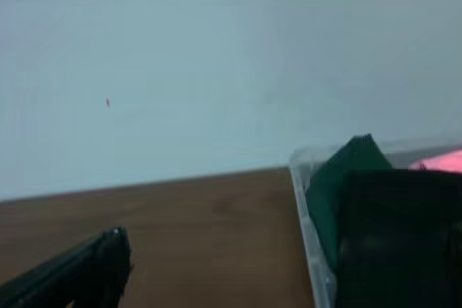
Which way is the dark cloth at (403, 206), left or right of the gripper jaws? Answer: right
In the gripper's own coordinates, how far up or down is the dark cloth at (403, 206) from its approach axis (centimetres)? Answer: 12.7 cm down
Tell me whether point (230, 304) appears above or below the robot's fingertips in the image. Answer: below
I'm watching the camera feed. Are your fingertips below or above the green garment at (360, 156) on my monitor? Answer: below
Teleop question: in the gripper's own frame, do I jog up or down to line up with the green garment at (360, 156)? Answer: down
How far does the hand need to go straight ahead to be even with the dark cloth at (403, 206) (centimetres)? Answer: 16.8 cm
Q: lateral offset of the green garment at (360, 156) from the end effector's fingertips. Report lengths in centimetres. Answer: 9.9 cm to the right
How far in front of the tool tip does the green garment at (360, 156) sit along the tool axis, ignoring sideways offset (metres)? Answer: 0.277 m
